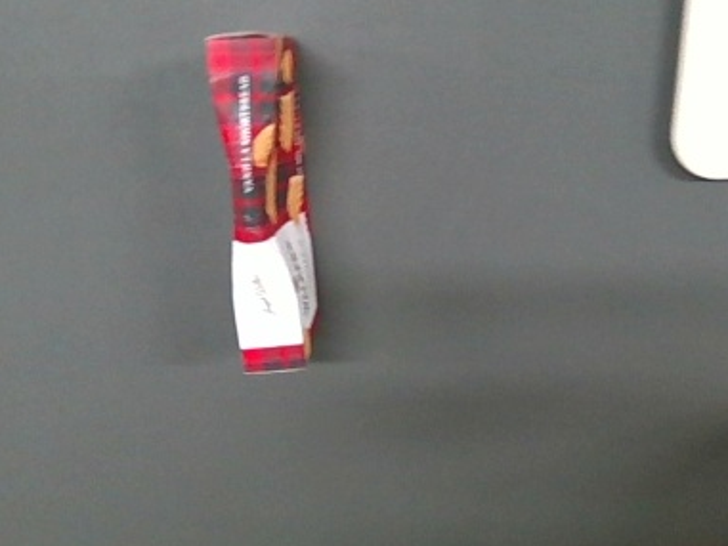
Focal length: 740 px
**Distance of the spot at pixel (469, 384) from the lens, in millimetres?**
600mm

**what is distance between the spot at pixel (639, 62) and the spot at pixel (409, 518)
Answer in millimetres.**
403mm

**The spot at pixel (237, 304) or the spot at pixel (612, 508): which one is farther away from the camera?**
the spot at pixel (612, 508)

**Is the spot at pixel (409, 518) more in the foreground than the spot at pixel (639, 62)? (yes/no)**
no

**distance camera the spot at pixel (310, 172)
Answer in millimetres.**
558mm

**Find the depth of the spot at pixel (463, 71). Answer in millimetres.**
542mm

